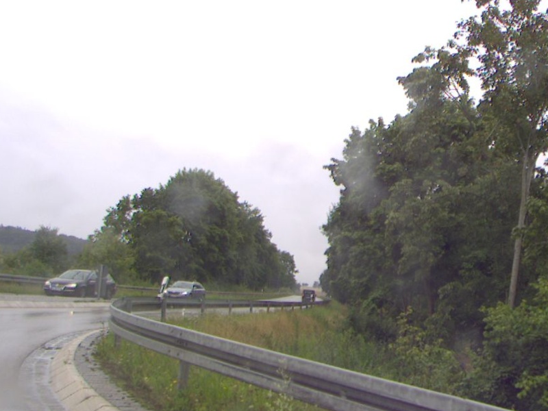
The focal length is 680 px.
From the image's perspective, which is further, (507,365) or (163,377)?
(507,365)

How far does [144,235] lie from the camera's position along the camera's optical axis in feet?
262

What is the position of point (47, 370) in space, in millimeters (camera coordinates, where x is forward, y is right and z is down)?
(9755, -3081, 2222)

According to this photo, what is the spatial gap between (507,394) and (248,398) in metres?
5.12

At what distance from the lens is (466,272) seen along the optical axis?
2998 cm

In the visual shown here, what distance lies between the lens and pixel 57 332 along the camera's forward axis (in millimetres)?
15209

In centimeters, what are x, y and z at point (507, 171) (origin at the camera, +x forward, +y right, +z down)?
(2344, 829, -122)

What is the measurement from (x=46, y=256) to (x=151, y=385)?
154 ft

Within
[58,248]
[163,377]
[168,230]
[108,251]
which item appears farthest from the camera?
[168,230]

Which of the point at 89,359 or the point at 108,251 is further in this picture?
the point at 108,251

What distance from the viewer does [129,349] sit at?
10.0 metres

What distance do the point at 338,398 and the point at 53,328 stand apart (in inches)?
497

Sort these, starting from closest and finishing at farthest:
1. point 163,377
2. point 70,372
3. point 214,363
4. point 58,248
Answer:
point 214,363, point 163,377, point 70,372, point 58,248

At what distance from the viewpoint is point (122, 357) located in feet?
31.6

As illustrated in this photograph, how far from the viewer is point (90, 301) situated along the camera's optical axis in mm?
27890

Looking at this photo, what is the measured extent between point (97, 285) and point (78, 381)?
23.7 meters

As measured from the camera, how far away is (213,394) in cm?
684

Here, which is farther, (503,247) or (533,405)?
(503,247)

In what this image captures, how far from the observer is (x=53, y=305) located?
80.4ft

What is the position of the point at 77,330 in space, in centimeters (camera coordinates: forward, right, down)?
(1582, -432, 274)

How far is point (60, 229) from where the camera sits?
53.5 meters

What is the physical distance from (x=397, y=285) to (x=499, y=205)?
8.96m

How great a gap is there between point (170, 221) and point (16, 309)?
188ft
